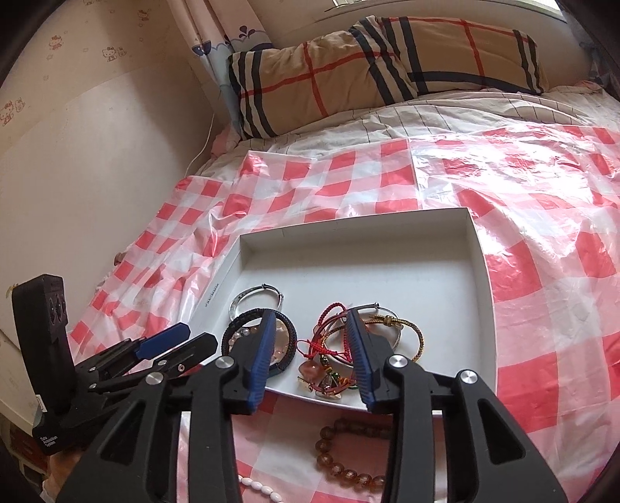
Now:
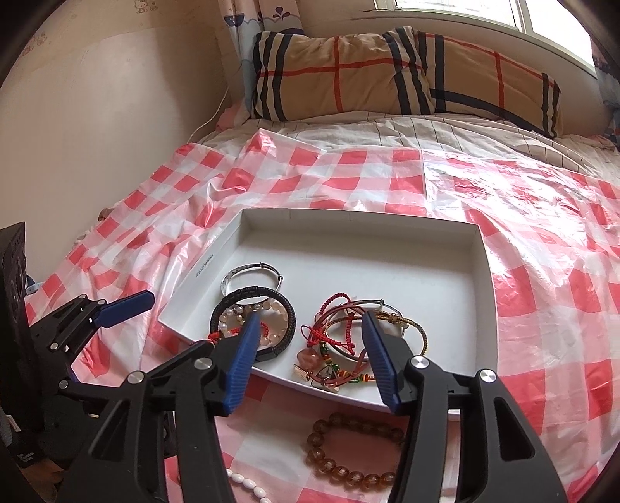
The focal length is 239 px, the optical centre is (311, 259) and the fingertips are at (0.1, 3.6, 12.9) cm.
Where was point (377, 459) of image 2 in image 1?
[382, 461]
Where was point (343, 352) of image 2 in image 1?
[342, 360]
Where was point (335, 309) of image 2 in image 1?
[331, 319]
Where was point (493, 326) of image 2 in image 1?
[490, 315]
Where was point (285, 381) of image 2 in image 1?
[290, 395]
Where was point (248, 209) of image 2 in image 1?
[245, 235]
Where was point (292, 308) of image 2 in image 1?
[291, 325]
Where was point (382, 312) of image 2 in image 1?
[377, 315]
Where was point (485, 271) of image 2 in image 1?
[479, 255]
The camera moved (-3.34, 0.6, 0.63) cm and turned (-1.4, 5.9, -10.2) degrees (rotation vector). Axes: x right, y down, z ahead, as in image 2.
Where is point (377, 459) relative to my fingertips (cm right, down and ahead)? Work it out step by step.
In image 1: (382, 461)
Lens distortion: too large to triangulate
Depth by eye: about 11.7 cm
Right of the camera: about 4.6 cm
Down from the camera: about 13.9 cm
Offset = (right, down, depth) - fingertips = (4.6, 13.9, 11.7) - (0.1, 3.6, 12.9) = (4.5, 10.3, -1.2) cm
Would the fingertips close on that exact spot? no
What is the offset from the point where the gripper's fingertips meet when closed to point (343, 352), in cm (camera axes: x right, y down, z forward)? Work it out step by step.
In image 1: (342, 360)
Lens distortion: small
With the camera's turn undone = (342, 360) rotated by (1.4, -5.9, 10.2) degrees = (300, 354)
Parallax in x = 300 - 343 = -43 px
Pixels from centre = 300 - 311 = -11 px
Depth = (focal length * move right - pixels from centre * move ahead) / parallax = (239 * (-3.34) - (-11) * 0.63) / (-43) = (-798.26 - (-6.93)) / (-43) = -791.33 / (-43) = 18.4 cm
Right of the camera: about 2.6 cm
Down from the camera: about 7.6 cm
Offset = (right, down, depth) - fingertips = (2.6, 7.6, 18.4) - (0.1, 3.6, 12.9) = (2.5, 4.0, 5.5) cm
Would the fingertips close on that exact spot? no
